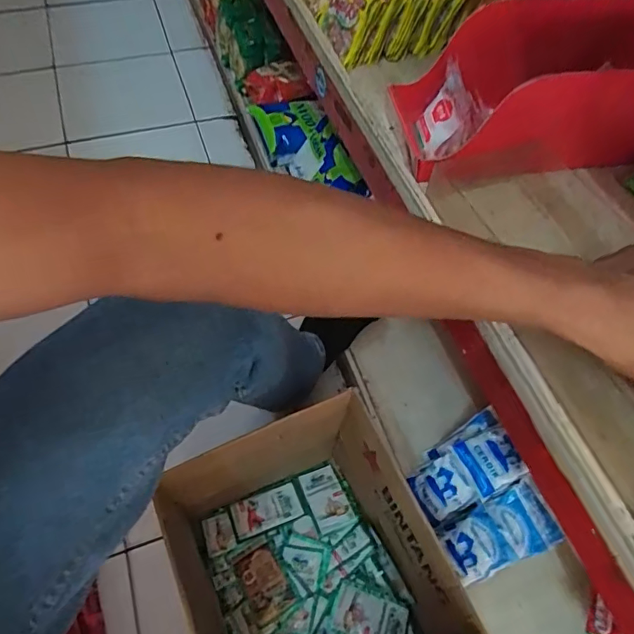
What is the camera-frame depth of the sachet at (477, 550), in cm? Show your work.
Edges: (459, 519), (493, 575)
Physical span parallel to the image plane ≈ 8.5 cm
Span in pixels = √((493 − 459)² + (575 − 519)²) = 66 px
Focal length ≈ 500 px
Distance from the camera = focal length × physical span / span in pixels = 500 × 8.5 / 66 = 64.4 cm
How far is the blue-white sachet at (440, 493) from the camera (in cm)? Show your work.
Edges: (428, 462), (460, 513)
Physical span parallel to the image plane ≈ 8.3 cm
Span in pixels = √((460 − 428)² + (513 − 462)²) = 60 px
Distance from the camera = focal length × physical span / span in pixels = 500 × 8.3 / 60 = 69.2 cm
